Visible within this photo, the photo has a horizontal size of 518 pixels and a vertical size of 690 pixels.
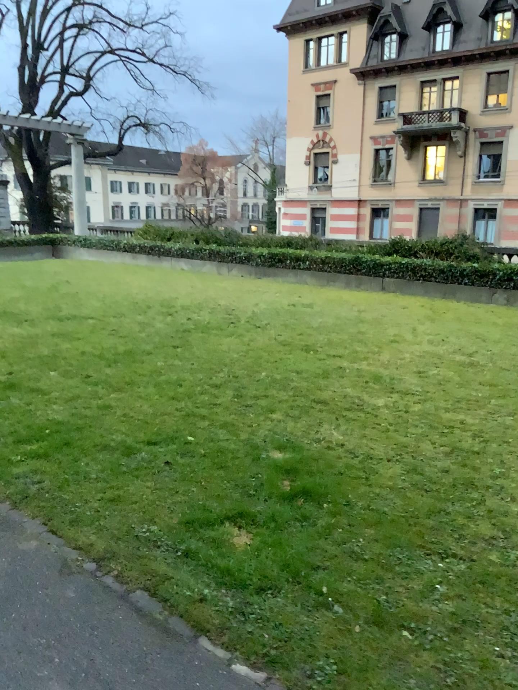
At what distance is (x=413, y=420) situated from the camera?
416 cm

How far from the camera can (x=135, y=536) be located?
2701mm

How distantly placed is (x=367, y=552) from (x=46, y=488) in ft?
5.84

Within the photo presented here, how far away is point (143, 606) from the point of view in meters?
2.23

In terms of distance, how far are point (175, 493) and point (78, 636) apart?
1.09 metres

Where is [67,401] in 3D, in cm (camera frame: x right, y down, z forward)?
(-150, 51, 453)

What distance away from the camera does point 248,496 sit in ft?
10.1

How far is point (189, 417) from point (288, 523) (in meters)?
1.61

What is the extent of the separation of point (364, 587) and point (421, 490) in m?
0.93

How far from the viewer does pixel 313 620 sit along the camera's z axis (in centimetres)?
214

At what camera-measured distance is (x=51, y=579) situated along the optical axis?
7.88 ft

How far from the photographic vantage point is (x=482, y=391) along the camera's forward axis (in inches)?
191

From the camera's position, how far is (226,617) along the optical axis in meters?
2.17

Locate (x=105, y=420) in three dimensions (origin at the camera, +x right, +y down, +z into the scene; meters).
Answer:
(-1.11, 0.60, 4.16)

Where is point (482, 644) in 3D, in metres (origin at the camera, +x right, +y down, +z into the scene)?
(0.78, 1.07, 2.00)

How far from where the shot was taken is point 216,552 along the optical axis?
2.57m

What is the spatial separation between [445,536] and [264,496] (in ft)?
3.05
